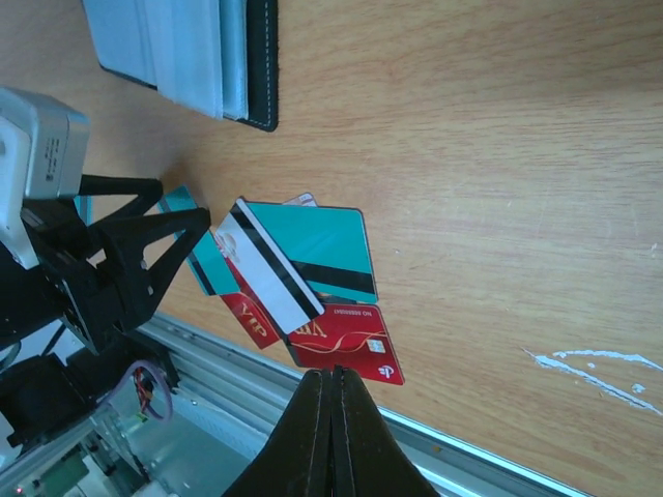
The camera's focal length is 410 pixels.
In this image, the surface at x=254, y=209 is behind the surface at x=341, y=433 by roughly 17.6 cm.
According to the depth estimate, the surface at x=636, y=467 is 16.8 cm from the camera.
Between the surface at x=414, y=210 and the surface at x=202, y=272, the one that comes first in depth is the surface at x=414, y=210.
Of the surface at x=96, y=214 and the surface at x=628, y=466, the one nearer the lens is the surface at x=628, y=466.
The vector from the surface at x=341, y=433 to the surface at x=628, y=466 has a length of 17.3 cm.
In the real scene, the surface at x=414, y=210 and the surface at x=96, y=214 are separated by 35.3 cm, point to point.
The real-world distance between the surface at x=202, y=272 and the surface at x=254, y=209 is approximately 10.4 cm.
